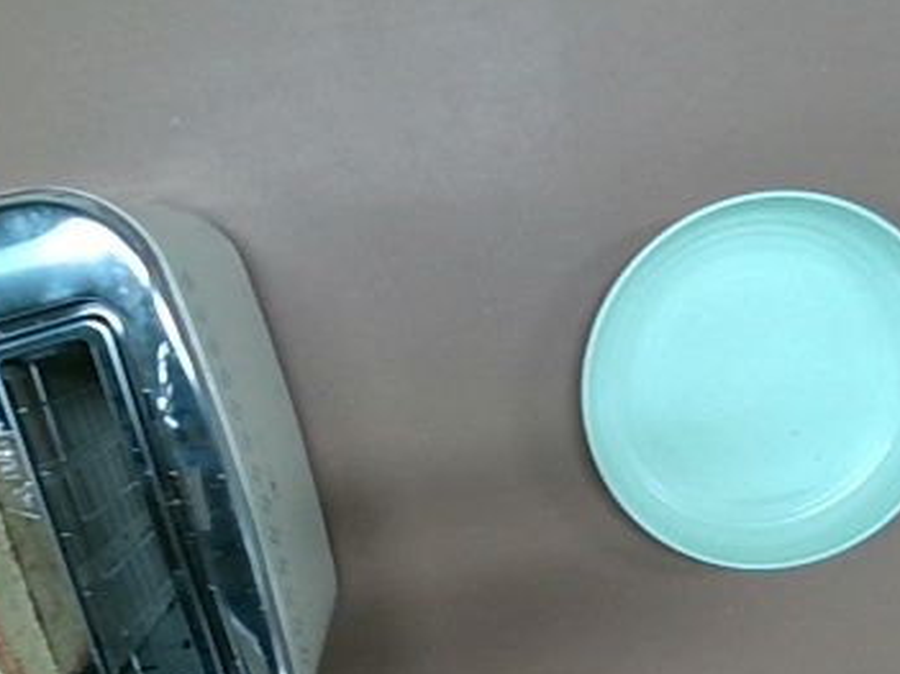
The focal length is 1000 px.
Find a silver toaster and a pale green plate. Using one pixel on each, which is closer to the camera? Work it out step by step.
Silver toaster: at (250, 442), depth ~ 40.1 cm
Pale green plate: at (775, 378), depth ~ 53.7 cm
Compare the depths: 40.1 < 53.7
Closer: silver toaster
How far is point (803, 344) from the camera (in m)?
0.533
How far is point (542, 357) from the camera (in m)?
0.538
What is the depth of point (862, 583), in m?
0.564
